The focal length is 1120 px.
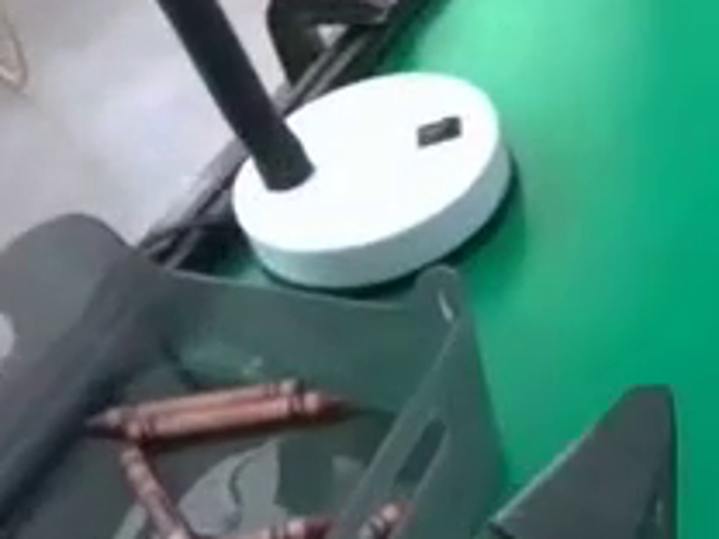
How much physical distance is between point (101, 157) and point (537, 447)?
2138 mm

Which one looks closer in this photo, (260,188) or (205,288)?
(205,288)

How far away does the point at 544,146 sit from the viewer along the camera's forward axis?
0.53 m

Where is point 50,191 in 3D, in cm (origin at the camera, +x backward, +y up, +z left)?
(-241.0, 15.5, 58.2)

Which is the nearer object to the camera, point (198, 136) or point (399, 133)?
point (399, 133)

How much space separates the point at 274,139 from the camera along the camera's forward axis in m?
0.51

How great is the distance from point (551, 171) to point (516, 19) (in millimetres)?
143

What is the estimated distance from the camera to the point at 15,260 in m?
0.46

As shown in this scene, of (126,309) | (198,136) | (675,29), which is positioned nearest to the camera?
(126,309)

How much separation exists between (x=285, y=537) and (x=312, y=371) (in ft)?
0.22

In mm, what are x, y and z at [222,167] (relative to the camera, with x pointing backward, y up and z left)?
(-566, 49, 61)

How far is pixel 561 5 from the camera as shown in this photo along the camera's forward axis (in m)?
0.62

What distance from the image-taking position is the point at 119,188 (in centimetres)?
234.0

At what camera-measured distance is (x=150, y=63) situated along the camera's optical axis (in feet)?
8.80

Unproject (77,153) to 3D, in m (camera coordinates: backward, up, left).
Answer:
(-2.493, 0.239, 0.551)

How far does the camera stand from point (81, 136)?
2.54 m

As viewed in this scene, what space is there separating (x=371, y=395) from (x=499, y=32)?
0.27 m

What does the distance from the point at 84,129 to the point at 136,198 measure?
1.138 feet

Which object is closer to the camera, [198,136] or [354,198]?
[354,198]

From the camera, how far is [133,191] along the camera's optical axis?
7.594 feet

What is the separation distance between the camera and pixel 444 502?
14.19 inches

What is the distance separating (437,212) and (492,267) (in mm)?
34

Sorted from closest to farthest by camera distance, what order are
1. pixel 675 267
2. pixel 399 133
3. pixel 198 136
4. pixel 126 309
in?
1. pixel 675 267
2. pixel 126 309
3. pixel 399 133
4. pixel 198 136
